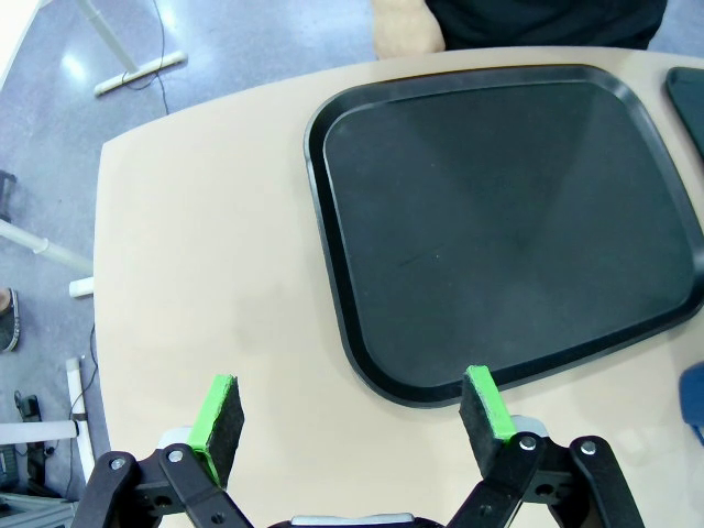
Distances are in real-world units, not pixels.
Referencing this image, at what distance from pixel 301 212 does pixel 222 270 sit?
78 millimetres

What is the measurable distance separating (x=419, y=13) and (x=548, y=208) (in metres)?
0.252

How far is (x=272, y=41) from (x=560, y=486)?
5.734 ft

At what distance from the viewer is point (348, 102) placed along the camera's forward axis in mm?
325

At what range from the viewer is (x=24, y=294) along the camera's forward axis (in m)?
1.279

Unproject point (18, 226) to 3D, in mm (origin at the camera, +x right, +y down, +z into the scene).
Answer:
(-1546, -207, 1376)

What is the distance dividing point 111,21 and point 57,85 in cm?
48.0

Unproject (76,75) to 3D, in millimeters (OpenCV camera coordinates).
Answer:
(-1464, -1039, 1575)

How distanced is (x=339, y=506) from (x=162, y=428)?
150 millimetres

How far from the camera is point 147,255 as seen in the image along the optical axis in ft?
1.026

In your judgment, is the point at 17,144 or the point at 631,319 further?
the point at 17,144

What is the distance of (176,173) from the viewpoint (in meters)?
0.331

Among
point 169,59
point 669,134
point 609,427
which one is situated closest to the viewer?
point 609,427

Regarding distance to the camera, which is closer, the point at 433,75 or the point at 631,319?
the point at 631,319

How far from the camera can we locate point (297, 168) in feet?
1.058

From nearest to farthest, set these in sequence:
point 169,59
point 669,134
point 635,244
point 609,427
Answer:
point 609,427, point 635,244, point 669,134, point 169,59

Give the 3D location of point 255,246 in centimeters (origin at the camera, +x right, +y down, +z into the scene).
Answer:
(-7.5, -1.9, 30.8)

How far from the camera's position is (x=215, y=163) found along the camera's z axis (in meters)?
0.330

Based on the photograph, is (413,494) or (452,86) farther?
(452,86)

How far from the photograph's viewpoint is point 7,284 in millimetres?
1301

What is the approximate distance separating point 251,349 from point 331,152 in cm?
17.0

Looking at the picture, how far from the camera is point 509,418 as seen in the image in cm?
10.1

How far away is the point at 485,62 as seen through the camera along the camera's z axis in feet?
1.114
